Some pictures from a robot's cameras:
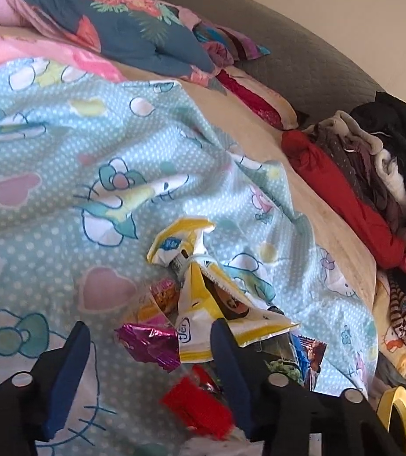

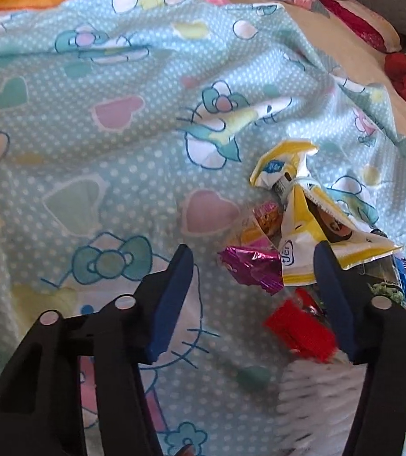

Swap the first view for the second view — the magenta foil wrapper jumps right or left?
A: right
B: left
A: right
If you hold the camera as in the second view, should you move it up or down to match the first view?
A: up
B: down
A: up
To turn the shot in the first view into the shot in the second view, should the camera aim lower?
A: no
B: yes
B: yes
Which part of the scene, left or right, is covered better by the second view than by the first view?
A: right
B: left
B: left
